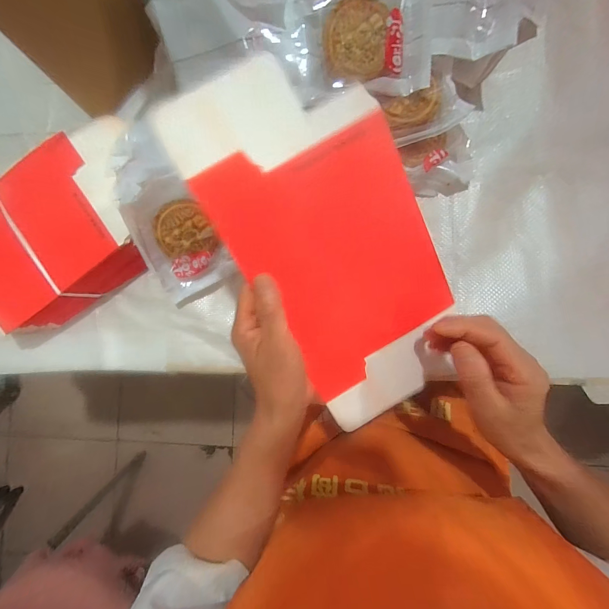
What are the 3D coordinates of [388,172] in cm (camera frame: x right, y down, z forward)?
(6.2, -9.6, 22.1)

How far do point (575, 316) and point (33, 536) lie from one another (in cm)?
177.3

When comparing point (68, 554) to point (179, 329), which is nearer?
point (179, 329)

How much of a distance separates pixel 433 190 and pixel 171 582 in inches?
17.37

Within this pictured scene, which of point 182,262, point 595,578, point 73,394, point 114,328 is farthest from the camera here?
point 73,394

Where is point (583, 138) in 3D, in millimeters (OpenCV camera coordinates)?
(318, -189, 345)

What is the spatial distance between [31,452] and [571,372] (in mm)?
1615

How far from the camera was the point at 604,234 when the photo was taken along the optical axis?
344 mm

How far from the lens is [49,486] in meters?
1.16

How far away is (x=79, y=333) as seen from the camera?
38.5 centimetres

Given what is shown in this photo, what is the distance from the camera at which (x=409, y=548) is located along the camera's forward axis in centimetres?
19.2

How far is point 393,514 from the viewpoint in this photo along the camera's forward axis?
0.23m

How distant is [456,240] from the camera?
0.36 metres

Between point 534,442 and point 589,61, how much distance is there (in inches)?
16.71

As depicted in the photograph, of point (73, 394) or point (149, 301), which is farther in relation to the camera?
point (73, 394)

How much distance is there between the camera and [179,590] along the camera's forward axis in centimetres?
22.3

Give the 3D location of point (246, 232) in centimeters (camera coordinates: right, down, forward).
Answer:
(-4.1, -5.1, 21.3)

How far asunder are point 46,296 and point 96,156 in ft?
0.53

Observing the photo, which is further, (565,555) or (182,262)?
(182,262)

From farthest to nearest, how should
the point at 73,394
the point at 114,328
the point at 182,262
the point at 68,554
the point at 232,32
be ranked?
the point at 73,394, the point at 68,554, the point at 114,328, the point at 182,262, the point at 232,32

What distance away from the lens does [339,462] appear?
36.1 centimetres

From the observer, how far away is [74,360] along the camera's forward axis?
387 millimetres

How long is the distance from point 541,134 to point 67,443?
5.447ft
